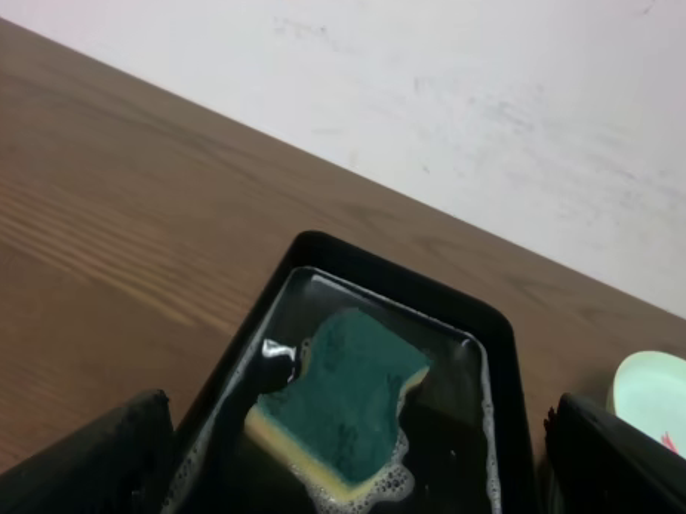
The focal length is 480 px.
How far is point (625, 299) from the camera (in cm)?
61.0
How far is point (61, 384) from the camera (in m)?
0.249
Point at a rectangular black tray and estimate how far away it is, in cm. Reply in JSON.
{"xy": [334, 277], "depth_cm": 38.7}
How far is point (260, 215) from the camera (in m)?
0.448
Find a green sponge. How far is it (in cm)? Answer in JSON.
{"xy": [323, 424], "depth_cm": 24.9}
